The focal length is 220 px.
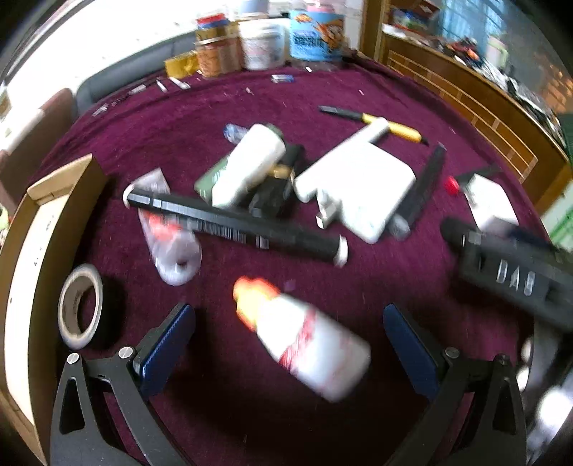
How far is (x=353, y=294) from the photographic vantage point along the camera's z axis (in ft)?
0.38

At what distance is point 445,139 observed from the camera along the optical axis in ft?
0.67

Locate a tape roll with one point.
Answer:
(80,304)

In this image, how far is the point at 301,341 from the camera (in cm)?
8.0

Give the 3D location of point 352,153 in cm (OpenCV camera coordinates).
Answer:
(4.5, -6.1, 13.7)

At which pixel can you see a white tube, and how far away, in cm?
[251, 165], 12.6 cm

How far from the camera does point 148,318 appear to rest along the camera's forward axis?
0.348ft

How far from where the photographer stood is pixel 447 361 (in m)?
0.06

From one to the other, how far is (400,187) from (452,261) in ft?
0.22

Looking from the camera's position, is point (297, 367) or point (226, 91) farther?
point (226, 91)

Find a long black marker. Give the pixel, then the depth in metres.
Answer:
(232,222), 0.114 metres

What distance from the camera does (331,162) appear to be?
0.15m

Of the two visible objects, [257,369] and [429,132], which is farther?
[429,132]

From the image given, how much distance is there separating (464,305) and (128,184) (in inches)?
11.53

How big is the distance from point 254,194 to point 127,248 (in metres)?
0.10

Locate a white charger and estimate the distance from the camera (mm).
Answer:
[357, 190], 121 mm

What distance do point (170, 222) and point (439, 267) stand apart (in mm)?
176

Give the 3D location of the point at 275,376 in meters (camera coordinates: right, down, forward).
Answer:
(-0.005, 0.066, 0.094)

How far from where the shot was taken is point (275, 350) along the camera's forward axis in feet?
0.27

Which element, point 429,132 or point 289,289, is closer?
point 289,289

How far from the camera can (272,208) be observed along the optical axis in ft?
0.41

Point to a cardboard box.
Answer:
[39, 229]
